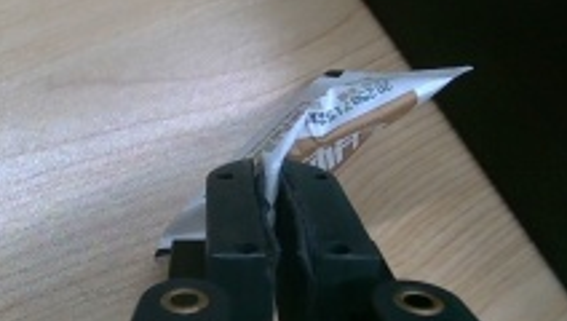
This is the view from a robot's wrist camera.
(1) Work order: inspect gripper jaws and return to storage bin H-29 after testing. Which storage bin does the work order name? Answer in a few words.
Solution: Bin H-29
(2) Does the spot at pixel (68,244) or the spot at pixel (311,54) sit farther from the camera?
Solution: the spot at pixel (311,54)
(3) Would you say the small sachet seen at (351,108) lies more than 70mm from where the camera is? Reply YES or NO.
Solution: YES
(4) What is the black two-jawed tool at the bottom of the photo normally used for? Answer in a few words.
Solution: Gripping and picking things up
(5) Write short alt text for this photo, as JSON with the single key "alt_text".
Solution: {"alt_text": "Black gripper jaws pinching a white and brown sachet above a pale wood-grain surface"}
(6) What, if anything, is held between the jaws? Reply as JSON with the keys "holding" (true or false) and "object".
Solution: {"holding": true, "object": "white and brown sachet"}
